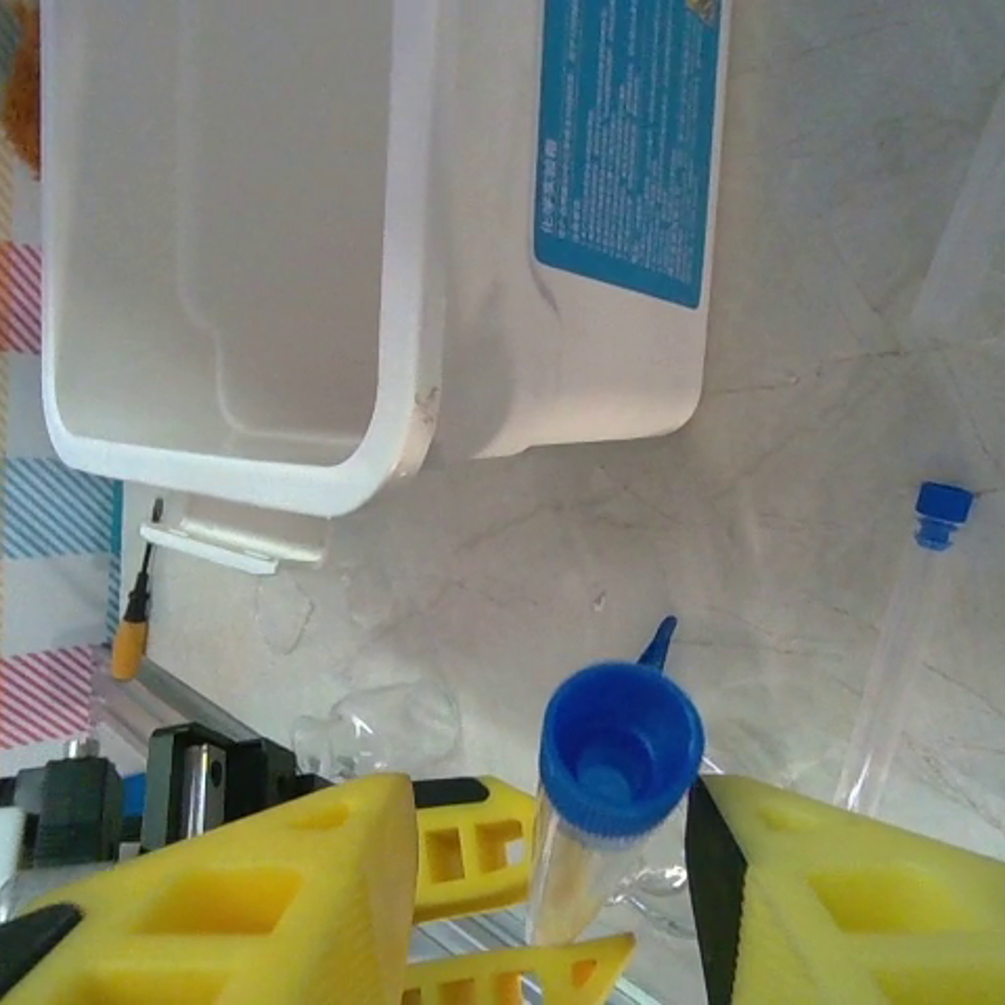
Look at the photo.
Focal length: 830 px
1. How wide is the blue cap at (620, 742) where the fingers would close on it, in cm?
1.5cm
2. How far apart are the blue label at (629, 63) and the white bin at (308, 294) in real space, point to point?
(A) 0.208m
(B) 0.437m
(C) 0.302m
(A) 0.208m
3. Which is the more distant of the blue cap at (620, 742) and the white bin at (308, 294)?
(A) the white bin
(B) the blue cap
(A) the white bin
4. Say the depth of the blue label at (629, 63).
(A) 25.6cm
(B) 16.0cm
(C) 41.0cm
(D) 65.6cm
(A) 25.6cm
